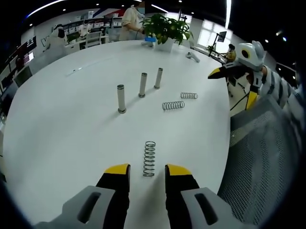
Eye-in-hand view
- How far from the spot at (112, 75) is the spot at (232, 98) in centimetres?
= 311.5
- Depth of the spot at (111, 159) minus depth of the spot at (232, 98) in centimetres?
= -199.6
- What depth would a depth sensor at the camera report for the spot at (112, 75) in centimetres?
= 29.5
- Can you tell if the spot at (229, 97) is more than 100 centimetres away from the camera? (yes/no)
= Yes.
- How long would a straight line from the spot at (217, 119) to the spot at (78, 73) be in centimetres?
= 50.0
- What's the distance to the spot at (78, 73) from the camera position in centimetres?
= 29.5
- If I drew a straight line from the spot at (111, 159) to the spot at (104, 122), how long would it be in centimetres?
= 7.1
